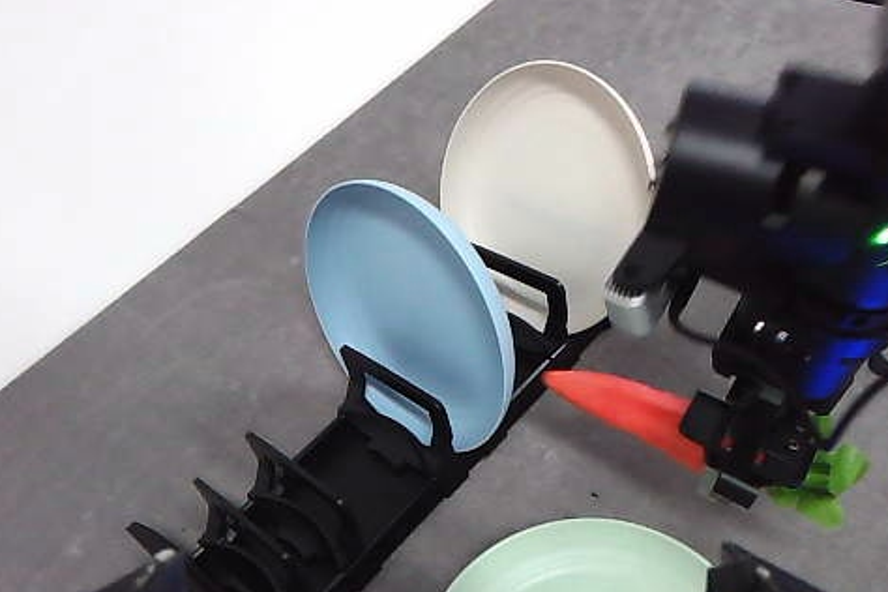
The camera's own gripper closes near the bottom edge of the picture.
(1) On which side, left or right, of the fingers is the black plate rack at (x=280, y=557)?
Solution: Left
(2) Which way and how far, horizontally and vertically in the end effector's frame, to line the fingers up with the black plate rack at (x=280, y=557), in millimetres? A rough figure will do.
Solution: Left 110 mm / down 214 mm
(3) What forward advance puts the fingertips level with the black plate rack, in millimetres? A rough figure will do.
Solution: 366 mm
